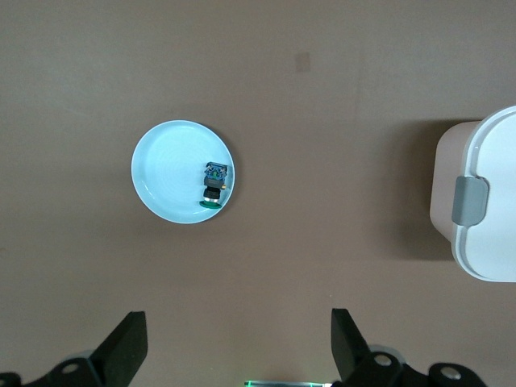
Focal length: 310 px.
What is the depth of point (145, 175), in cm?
57.0
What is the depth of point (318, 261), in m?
0.595
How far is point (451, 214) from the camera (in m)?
0.421
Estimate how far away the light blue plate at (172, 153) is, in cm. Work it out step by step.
True size: about 18.4 cm
Opposite edges: (131, 171), (234, 171)
Size in the image = 234 - 131 = 103 px
Depth = focal length * true size / size in the image = 310 * 18.4 / 103 = 55.4 cm
